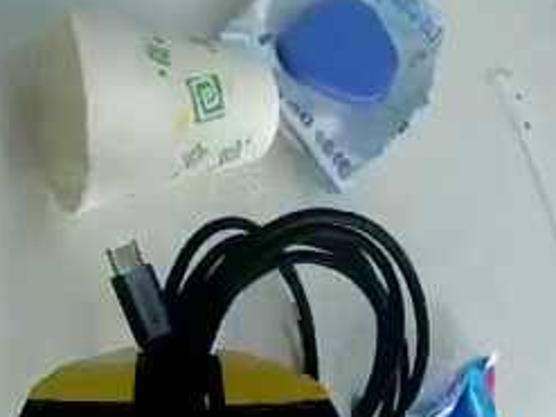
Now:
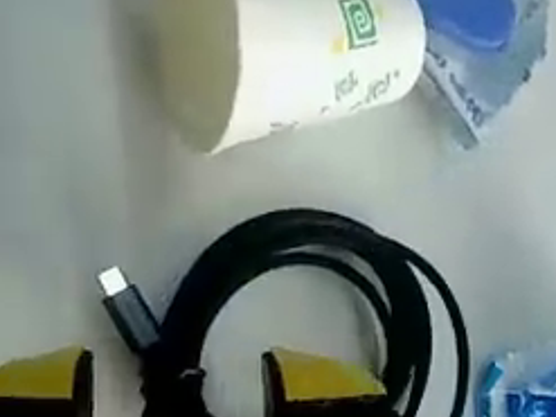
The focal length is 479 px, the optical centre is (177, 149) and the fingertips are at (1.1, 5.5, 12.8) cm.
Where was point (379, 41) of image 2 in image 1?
[227, 113]
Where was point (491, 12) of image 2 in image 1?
[372, 66]
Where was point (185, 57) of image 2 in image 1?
[56, 128]
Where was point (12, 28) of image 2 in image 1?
out of view
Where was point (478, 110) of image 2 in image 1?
[346, 163]
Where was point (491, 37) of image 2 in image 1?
[369, 91]
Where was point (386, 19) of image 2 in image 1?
[234, 93]
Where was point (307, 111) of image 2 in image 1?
[157, 179]
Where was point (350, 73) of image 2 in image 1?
[198, 143]
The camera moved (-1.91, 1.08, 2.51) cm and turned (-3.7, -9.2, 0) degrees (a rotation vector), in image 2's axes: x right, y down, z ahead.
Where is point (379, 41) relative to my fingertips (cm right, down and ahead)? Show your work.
In image 1: (227, 113)
Lens distortion: too large to triangulate
Estimated depth ≈ 14.1 cm
Right of the camera ≈ 6.4 cm
Down from the camera ≈ -3.4 cm
Offset = (right, down, depth) − fingertips = (6.4, -3.4, 14.1) − (1.1, 5.5, 12.8) = (5.3, -8.9, 1.3) cm
Between the fingers? no
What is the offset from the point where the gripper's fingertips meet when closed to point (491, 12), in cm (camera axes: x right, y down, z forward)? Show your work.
In image 1: (372, 66)
Lens distortion: too large to triangulate
Estimated depth ≈ 22.8 cm
Right of the camera ≈ 18.4 cm
Down from the camera ≈ -8.0 cm
Offset = (right, down, depth) − fingertips = (18.4, -8.0, 22.8) − (1.1, 5.5, 12.8) = (17.3, -13.5, 10.0) cm
Between the fingers? no
